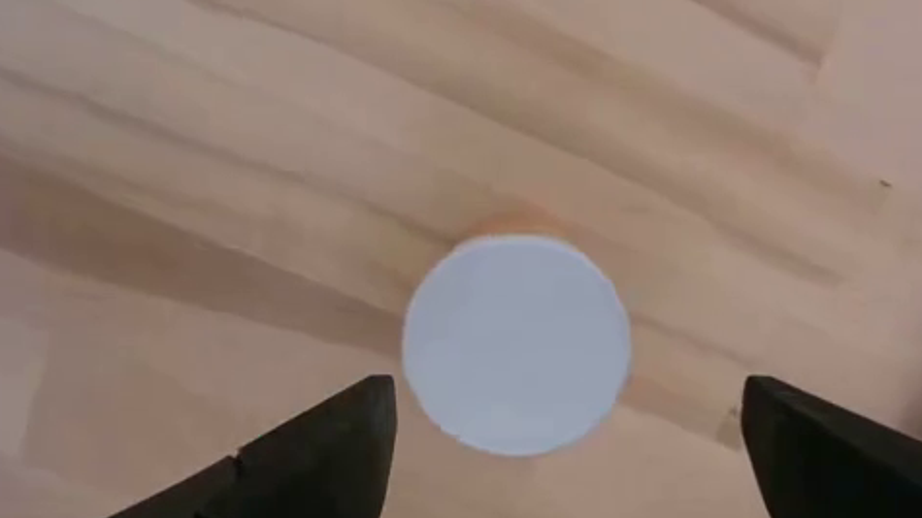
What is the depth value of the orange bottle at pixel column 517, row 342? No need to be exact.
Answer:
Close to 125 mm.
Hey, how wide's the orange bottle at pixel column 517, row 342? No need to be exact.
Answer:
Close to 45 mm.
